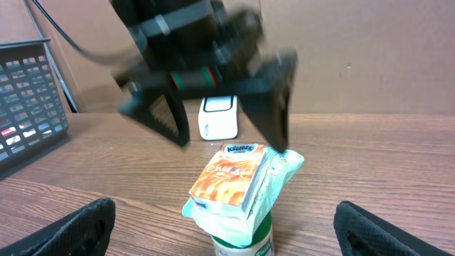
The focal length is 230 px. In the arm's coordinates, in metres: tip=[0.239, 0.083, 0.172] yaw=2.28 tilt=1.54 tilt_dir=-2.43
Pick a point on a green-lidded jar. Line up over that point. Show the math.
Green-lidded jar: at (259, 244)
Where the gripper would land: below the picture
Error right in the picture: about 0.013 m
Error up in the picture: about 0.074 m
Picture right, in the arm's axes = (cos(yaw), sin(yaw)) = (cos(2.28), sin(2.28)) = (-0.651, 0.759)
Picture up, in the arm's axes = (-sin(yaw), cos(yaw)) = (-0.759, -0.651)
Move = error right * picture right + error up * picture up = 0.013 * (-0.651, 0.759) + 0.074 * (-0.759, -0.651) = (-0.065, -0.038) m
Target = tip + move = (0.239, 0.083) + (-0.065, -0.038) = (0.174, 0.045) m
Distance to move = sqrt((-0.065)^2 + (-0.038)^2) = 0.075 m
Lined up already (within 0.02 m)? 0.075 >= 0.02, so no
